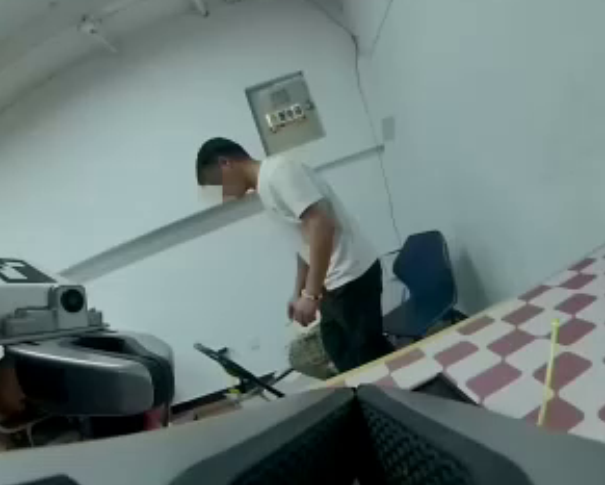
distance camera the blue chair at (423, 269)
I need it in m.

1.73 meters.

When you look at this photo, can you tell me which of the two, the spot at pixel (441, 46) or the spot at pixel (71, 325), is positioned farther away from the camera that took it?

The spot at pixel (441, 46).

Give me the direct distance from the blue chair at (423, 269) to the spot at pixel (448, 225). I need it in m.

0.38 meters.

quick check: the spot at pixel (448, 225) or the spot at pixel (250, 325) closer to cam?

The spot at pixel (448, 225).

